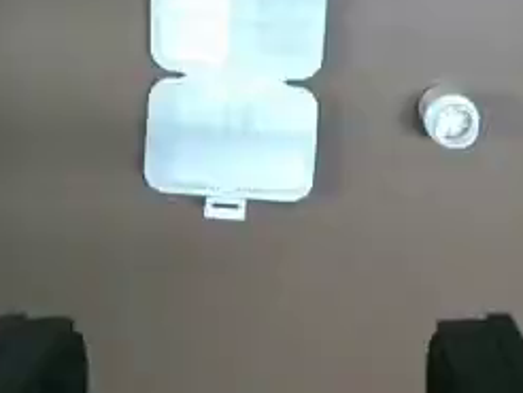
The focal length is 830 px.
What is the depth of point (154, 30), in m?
0.523
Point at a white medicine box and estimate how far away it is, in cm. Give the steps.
Location: (234, 24)
Edge pixels: (153, 85), (308, 92)
Apparent size = sqrt((308 - 153)^2 + (92 - 85)^2) = 155 px
True size ≈ 10.0 cm
Distance = focal length * true size / apparent size = 830 * 10.0 / 155 = 53.5 cm
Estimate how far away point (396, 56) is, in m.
0.542
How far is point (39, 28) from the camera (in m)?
0.540
